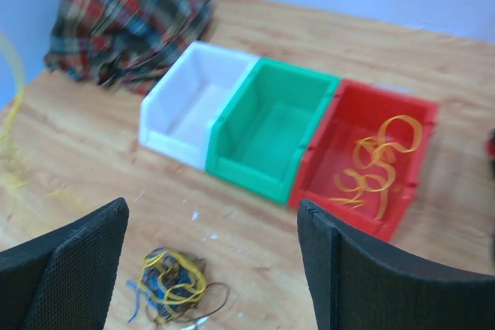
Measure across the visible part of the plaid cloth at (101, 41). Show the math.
Real span ~ 24.4 cm
Opposite edges: (50, 41), (193, 41)
Apparent span = 193 - 50 = 143 px
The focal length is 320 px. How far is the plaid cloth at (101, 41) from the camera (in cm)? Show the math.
Distance = focal length * real span / apparent span = 320 * 24.4 / 143 = 54.6 cm
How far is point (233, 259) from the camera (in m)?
0.405
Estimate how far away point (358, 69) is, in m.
0.536
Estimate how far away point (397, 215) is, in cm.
34.1
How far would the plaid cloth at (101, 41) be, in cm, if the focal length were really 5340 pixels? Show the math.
Distance = focal length * real span / apparent span = 5340 * 24.4 / 143 = 911.2 cm
